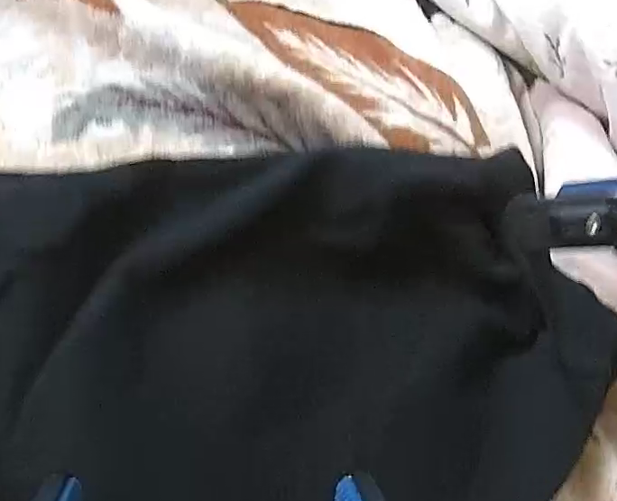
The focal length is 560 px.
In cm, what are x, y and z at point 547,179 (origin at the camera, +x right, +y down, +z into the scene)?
(13.9, -4.4, 30.0)

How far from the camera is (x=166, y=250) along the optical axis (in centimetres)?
16.1

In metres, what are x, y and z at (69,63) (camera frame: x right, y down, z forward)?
(-0.095, -0.082, 0.207)

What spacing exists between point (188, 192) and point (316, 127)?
7.0cm

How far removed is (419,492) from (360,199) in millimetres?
98

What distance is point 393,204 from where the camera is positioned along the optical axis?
7.77 inches

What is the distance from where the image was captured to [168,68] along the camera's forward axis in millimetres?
218

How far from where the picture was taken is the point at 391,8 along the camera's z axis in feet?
1.10

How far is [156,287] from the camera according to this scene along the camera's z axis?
6.12 inches

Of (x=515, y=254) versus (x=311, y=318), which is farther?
(x=515, y=254)

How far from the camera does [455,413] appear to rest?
6.77 inches

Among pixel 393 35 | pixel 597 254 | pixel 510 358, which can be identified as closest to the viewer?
pixel 510 358

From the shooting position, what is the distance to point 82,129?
0.620 feet

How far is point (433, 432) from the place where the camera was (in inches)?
6.48

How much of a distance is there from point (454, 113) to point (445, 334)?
153 millimetres

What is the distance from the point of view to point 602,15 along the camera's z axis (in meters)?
0.25

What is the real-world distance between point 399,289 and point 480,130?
0.15 meters

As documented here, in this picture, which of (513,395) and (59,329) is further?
(513,395)

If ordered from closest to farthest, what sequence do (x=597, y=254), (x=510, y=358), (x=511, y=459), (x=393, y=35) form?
(x=511, y=459), (x=510, y=358), (x=597, y=254), (x=393, y=35)

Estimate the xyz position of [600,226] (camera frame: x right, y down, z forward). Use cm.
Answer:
(9.2, -1.1, 15.7)

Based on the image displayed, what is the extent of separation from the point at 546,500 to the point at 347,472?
71mm

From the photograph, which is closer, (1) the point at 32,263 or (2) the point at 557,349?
(1) the point at 32,263

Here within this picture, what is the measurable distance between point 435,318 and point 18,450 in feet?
0.45
